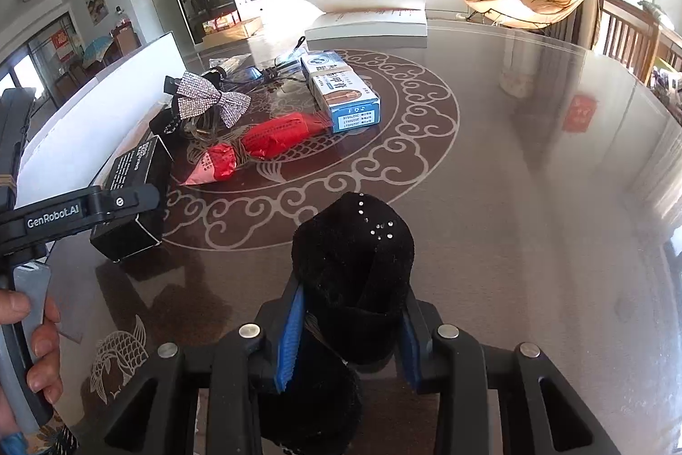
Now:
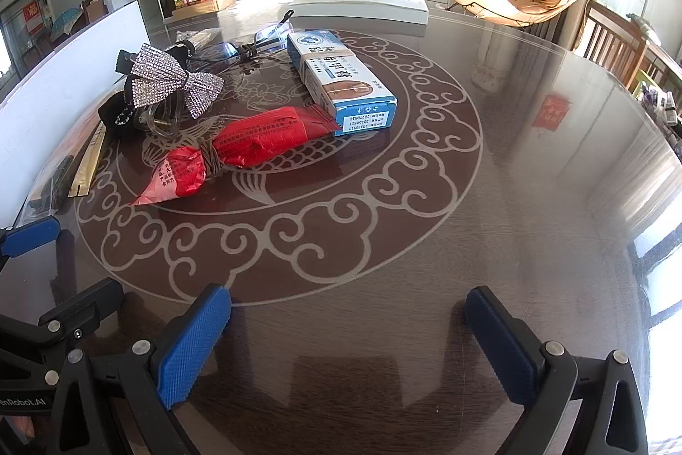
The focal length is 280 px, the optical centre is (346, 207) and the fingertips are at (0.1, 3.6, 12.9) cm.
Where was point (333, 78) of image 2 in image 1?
[332, 88]
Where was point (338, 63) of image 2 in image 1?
[338, 77]
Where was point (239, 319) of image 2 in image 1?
[255, 258]
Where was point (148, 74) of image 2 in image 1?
[190, 94]
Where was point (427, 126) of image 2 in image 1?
[410, 120]
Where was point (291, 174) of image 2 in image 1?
[299, 161]
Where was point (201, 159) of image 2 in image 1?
[232, 152]
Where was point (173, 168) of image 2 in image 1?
[212, 158]
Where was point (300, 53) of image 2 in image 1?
[309, 71]
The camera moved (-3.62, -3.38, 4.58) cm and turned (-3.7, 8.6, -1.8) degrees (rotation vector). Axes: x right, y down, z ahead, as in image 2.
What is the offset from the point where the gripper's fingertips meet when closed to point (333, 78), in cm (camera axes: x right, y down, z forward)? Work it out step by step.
In image 1: (332, 88)
Lens distortion: small
Corrected for the turn = (332, 88) rotated by (3.7, -8.6, 1.8) degrees = (292, 62)
Shift in x = 292 - 333 = -41 px
Pixels from centre = 292 - 346 = -54 px
Depth = (focal length * move right - pixels from centre * move ahead) / shift = (280 * (-3.62) - (-54) * 4.58) / (-41) = (-1013.6 - (-247.32)) / (-41) = -766.28 / (-41) = 18.7 cm
Right of the camera ~ -0.9 cm
Down from the camera ~ -9.5 cm
From the fingertips = (right, down, depth) - fingertips = (-0.9, -9.5, 18.7) - (0.1, 3.6, 12.9) = (-1.0, -13.1, 5.8) cm
Between the fingers? no
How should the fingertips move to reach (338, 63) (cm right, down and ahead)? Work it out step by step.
In image 1: (338, 77)
Lens distortion: large, but it mostly cancels out here
Corrected for the turn = (338, 77) rotated by (3.7, -8.6, 1.8) degrees = (299, 51)
Shift in x = 299 - 338 = -39 px
Pixels from centre = 299 - 346 = -47 px
Depth = (focal length * move right - pixels from centre * move ahead) / shift = (280 * (-3.62) - (-47) * 4.58) / (-39) = (-1013.6 - (-215.26)) / (-39) = -798.34 / (-39) = 20.5 cm
Right of the camera ~ -0.6 cm
Down from the camera ~ -11.8 cm
From the fingertips = (right, down, depth) - fingertips = (-0.6, -11.8, 20.5) - (0.1, 3.6, 12.9) = (-0.7, -15.4, 7.6) cm
Between the fingers? no
